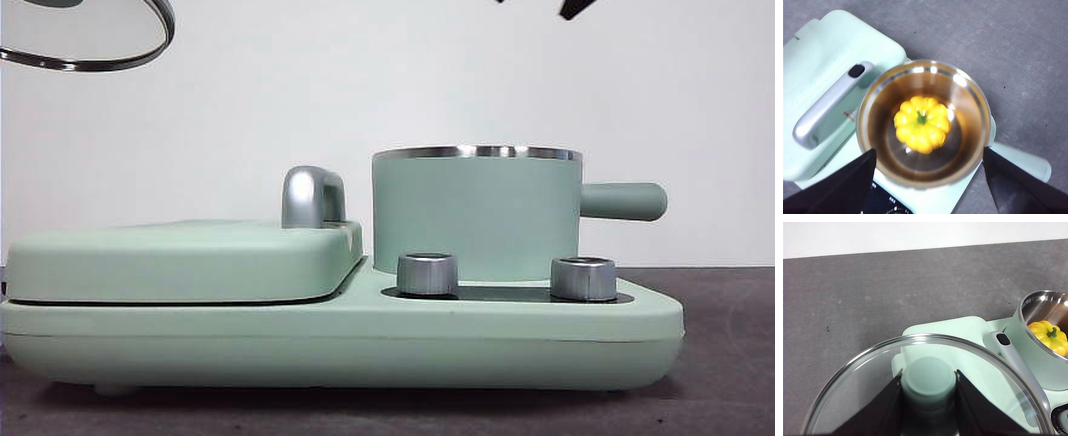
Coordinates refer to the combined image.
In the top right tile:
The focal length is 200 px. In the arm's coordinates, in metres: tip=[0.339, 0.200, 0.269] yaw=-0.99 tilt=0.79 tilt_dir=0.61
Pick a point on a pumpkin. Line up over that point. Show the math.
Pumpkin: pixel (922, 123)
Where the gripper would land: (932, 174)
Offset right in the picture ≈ -0.013 m
Offset up in the picture ≈ 0.064 m
Picture right, in the arm's axes = (cos(yaw), sin(yaw)) = (cos(-0.99), sin(-0.99)) = (0.549, -0.836)
Picture up, in the arm's axes = (-sin(yaw), cos(yaw)) = (0.836, 0.549)
Move = offset right × picture right + offset up × picture up = -0.013 × (0.549, -0.836) + 0.064 × (0.836, 0.549) = (0.046, 0.046) m
New position = tip + move = (0.339, 0.200) + (0.046, 0.046) = (0.385, 0.246) m
Distance to move = √(0.046² + 0.046²) = 0.065 m
Lined up to begin with (within 0.02 m)? 0.065 ≥ 0.02, so no
